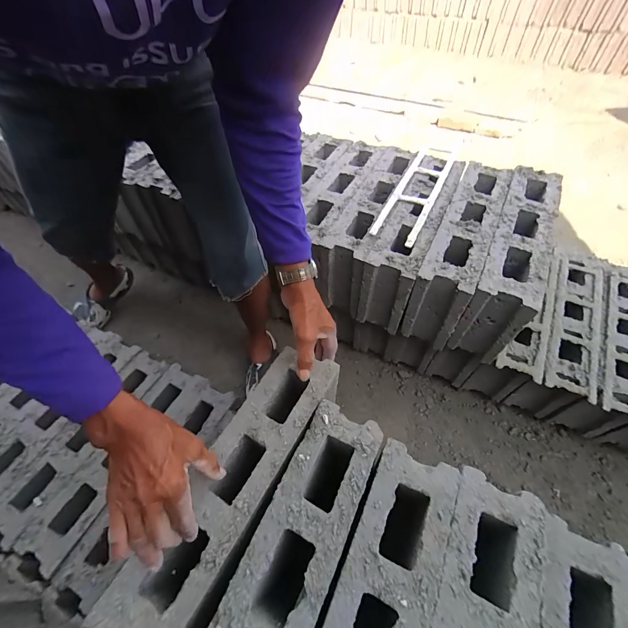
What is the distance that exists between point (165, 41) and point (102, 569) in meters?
0.731

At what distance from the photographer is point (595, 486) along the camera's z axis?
765mm

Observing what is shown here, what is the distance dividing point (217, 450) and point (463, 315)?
0.469 meters

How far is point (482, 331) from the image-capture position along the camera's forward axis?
2.002 feet

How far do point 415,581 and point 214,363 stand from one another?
0.844 meters

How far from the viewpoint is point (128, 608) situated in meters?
0.337

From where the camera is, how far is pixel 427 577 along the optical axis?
337 mm

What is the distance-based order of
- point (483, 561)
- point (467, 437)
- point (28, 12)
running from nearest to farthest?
point (28, 12) < point (483, 561) < point (467, 437)

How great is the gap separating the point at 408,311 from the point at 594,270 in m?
0.557

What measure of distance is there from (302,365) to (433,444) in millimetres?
553

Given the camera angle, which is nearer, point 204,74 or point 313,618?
point 313,618

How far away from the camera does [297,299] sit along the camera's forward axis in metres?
0.435

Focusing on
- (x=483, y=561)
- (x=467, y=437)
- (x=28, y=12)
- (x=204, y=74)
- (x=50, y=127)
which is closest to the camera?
(x=28, y=12)

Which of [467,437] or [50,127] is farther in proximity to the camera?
[467,437]

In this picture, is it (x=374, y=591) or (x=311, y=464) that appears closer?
(x=374, y=591)

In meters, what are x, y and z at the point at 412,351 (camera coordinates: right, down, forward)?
(0.254, 0.096, 0.818)

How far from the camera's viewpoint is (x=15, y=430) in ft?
2.254

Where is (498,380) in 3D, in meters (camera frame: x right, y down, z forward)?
(0.427, 0.153, 0.736)

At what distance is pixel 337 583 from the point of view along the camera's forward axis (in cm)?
33.8

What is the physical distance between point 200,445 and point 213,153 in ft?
1.363

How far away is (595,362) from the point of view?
2.174 ft

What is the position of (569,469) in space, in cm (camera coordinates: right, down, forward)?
(63.2, 38.4, 78.4)

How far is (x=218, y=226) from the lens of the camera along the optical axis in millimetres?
542
